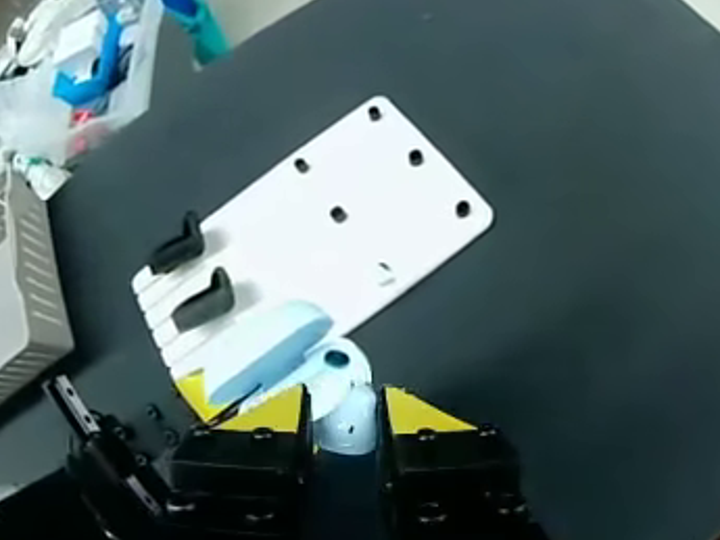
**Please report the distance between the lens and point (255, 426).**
approx. 9.9cm

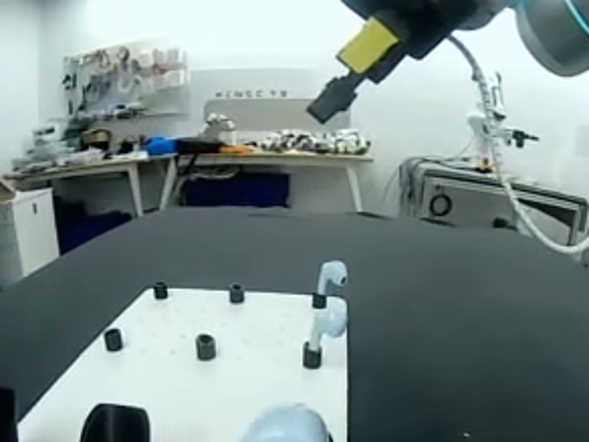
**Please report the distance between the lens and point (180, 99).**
approx. 320.6cm

